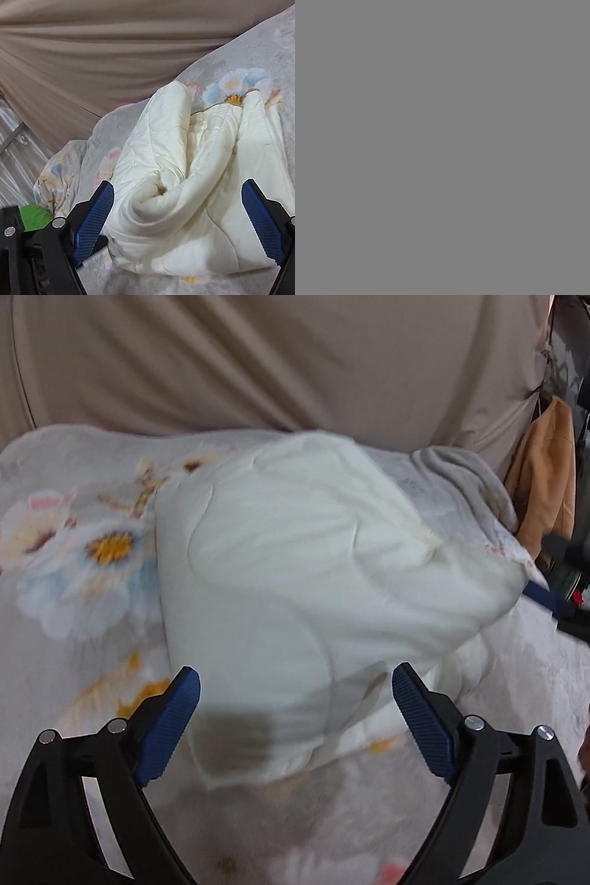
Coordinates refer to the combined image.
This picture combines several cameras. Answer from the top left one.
Comparing pixel (44, 236) and pixel (212, 37), the more distant object is pixel (212, 37).
The distance from the camera to the beige drape near (121, 12) is 16 inches.
As the crow flies, pixel (102, 16) to the beige drape near (121, 12) is 2 inches.
Pixel (97, 227) has a depth from the camera of 4 inches.
